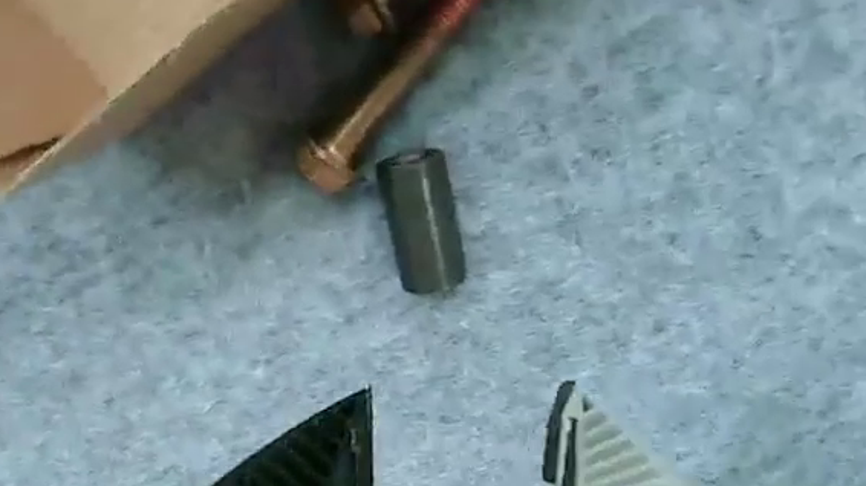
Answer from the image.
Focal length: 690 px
How long is it, the loose black sleeve (cm)? Digits only. 3.5
Teleop here, how wide is the loose black sleeve so I can set the jaws (cm)? Digits only. 1.7
In this picture, how far from the camera is the cardboard box (cm)? Digits only. 15.8
What distance is the loose black sleeve from the camera at (cm)? Digits only. 16.4
